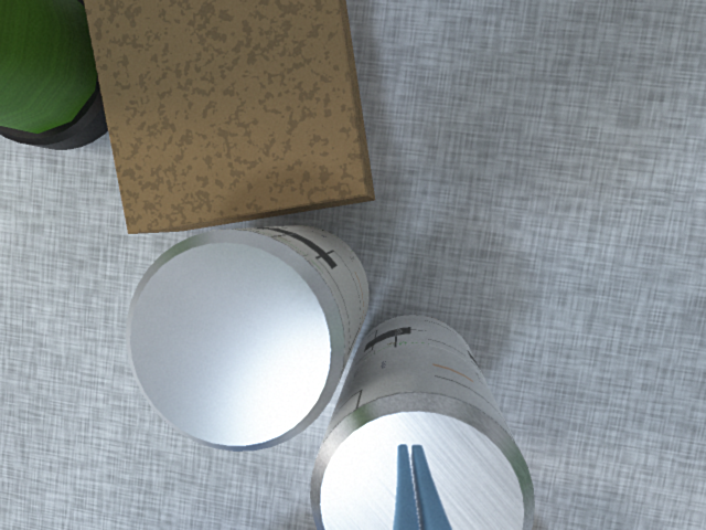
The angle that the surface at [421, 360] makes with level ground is 90°.
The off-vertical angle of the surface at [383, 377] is 0°.
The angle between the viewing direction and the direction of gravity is 8°.
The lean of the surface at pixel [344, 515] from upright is 90°.
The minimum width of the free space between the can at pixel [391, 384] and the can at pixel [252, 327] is 4 millimetres.
